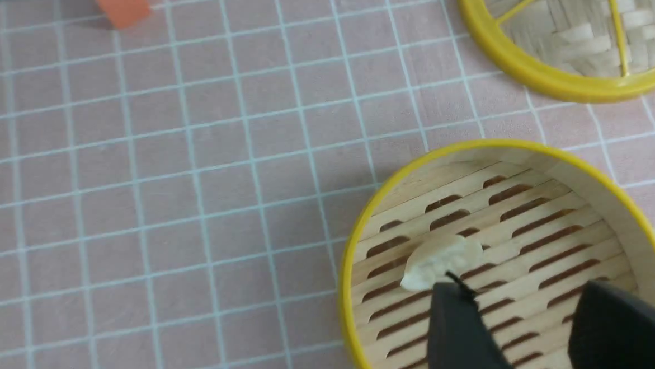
- the depth at the spot at 400,11 in metres? Tell me briefly.
- Depth: 0.450m.
- Report the point-to-point distance between the spot at 309,202 and the spot at 427,34. I need it in metres. Tell me briefly.
- Around 0.181m, point to point.
- Find the distance between the spot at 653,197 and the spot at 57,204. I need it in metres. Answer in a sentence.
- It comes to 0.474m.
- What depth would a depth sensor at the camera report for the spot at 61,191 in metres? Tell me briefly.
- 0.407m or so.
- How far back from the lens is the spot at 427,34 in metres? Answer in a sentence.
- The depth is 0.444m.
- In this photo, does the spot at 309,202 lie less than 0.6m from the point the shot was taken from? Write 1 for yes and 0 for no.
- 1
- What's the camera's distance to the spot at 57,204 in metres? Answer in a sentence.
- It's about 0.404m away.
- how far apart the spot at 400,11 and the spot at 61,191
I need it in metres. Answer in a sentence.
- They're about 0.323m apart.
